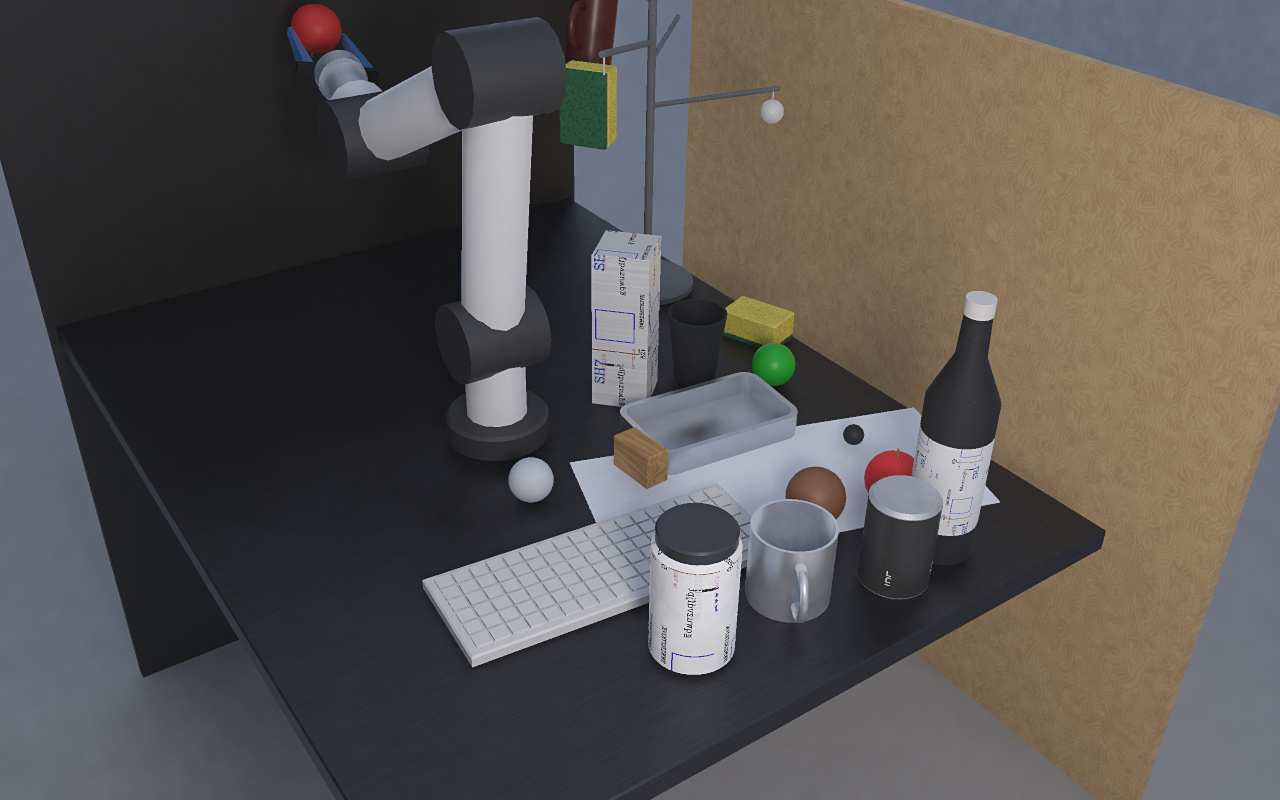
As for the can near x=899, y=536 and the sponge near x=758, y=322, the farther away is the sponge.
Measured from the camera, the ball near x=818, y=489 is 132 centimetres away.
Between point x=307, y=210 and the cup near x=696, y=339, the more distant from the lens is point x=307, y=210.
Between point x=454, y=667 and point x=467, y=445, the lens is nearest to point x=454, y=667.
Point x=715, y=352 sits 159 centimetres from the camera.
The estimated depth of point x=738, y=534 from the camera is 111 centimetres.
